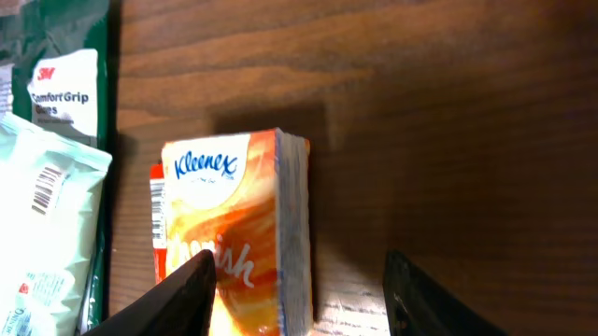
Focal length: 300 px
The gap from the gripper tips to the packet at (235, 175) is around 0.037 meters.
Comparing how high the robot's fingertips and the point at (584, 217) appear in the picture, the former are lower.
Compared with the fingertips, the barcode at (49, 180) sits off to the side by 0.125 meters left.
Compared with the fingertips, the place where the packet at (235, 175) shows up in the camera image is higher.
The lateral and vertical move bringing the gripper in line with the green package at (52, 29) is 0.151 meters left and 0.071 meters up.
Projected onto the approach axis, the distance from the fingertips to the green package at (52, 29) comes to 0.130 meters.
